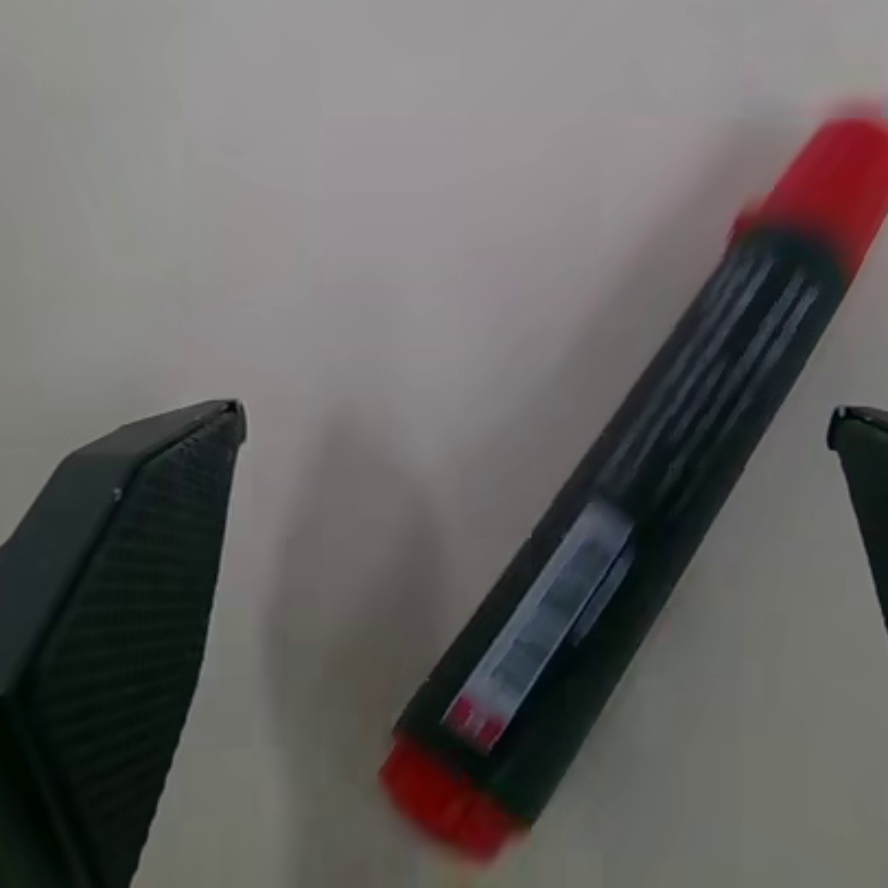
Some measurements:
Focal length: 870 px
Input: Do you know how wide the red marker at (648, 482) is, in millimetres? Format: JSON
Output: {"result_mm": 18}
